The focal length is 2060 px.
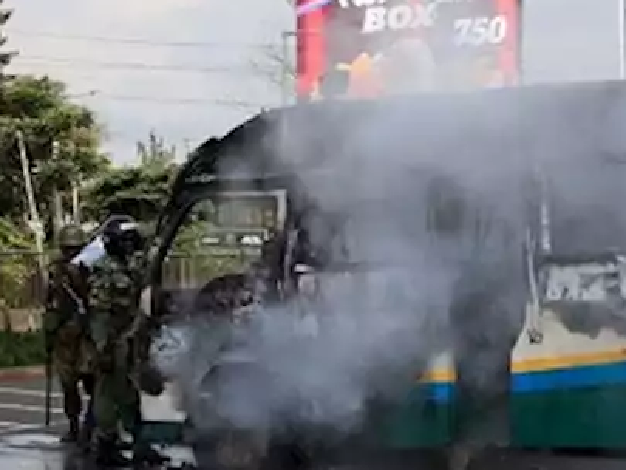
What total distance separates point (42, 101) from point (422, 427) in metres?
32.3

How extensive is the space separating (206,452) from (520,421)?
225 centimetres

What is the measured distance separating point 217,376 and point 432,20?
2296cm

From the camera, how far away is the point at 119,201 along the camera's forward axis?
81.5ft

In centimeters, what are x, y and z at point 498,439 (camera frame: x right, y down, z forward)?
(117, 129, 1286)

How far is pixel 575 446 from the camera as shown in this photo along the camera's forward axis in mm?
12601

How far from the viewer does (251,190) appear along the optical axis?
532 inches

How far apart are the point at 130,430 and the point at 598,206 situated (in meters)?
3.88

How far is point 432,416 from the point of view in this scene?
1296 centimetres

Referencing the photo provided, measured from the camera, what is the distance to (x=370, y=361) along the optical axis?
13.1 metres

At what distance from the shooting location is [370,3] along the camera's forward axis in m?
36.4

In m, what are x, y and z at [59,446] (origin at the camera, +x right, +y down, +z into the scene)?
(-2.04, 1.70, 16.60)

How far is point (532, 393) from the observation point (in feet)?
41.8

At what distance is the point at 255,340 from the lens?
43.8 ft

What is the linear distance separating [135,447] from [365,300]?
2.54 metres

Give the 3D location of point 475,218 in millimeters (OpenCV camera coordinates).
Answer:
(1023, -102, 12953)

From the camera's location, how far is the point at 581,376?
41.4 ft

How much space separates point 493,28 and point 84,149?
10.7 metres
